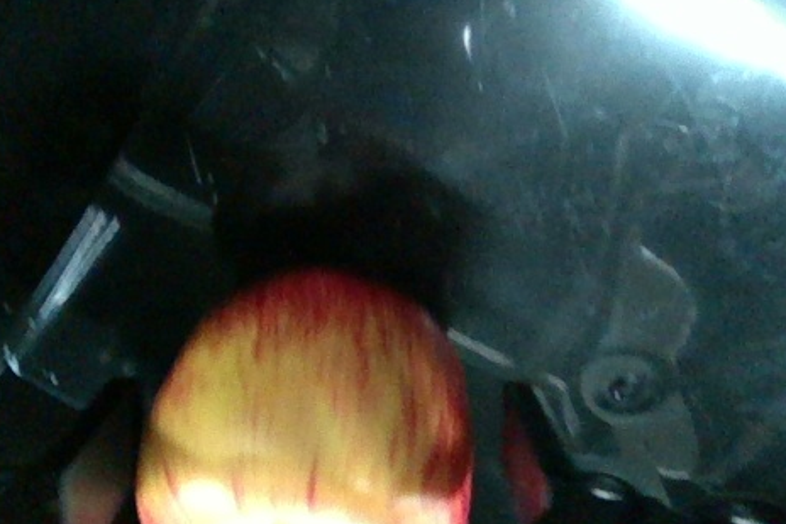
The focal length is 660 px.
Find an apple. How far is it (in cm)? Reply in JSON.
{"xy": [310, 445], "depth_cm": 11.2}
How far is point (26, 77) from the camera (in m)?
0.157
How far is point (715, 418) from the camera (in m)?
0.186
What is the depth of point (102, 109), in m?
0.163
